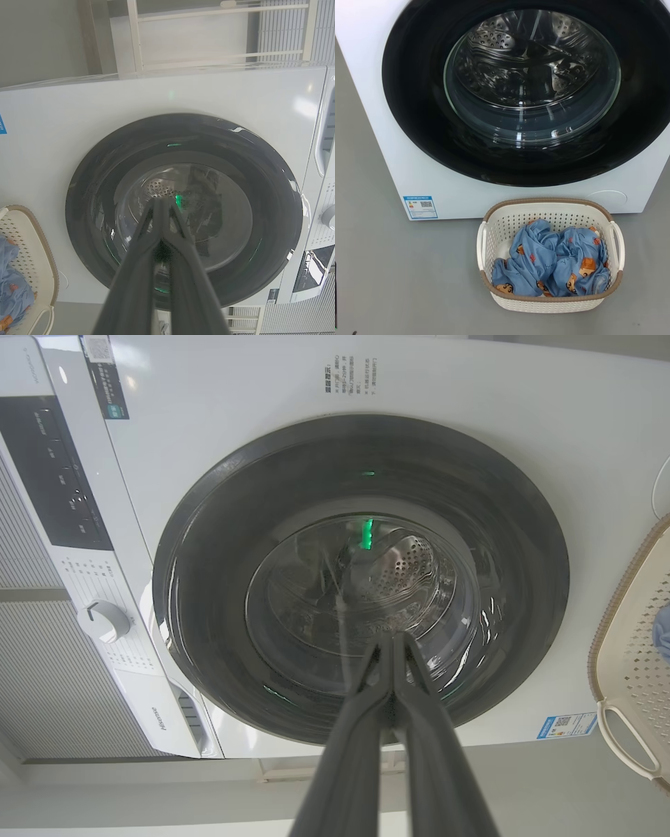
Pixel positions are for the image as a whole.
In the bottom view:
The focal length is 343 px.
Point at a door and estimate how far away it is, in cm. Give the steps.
Location: (216, 544)
Endpoints: (155, 604), (565, 546)
Apparent size = sqrt((565 - 155)^2 + (604 - 546)^2) = 414 px
True size: about 43.7 cm
Distance = focal length * true size / apparent size = 343 * 43.7 / 414 = 36.2 cm
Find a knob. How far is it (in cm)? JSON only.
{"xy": [103, 620], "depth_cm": 40.3}
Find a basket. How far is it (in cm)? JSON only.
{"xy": [641, 628], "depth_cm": 46.2}
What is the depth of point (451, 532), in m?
0.375
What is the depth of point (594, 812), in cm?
67.9
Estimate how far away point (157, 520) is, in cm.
36.0
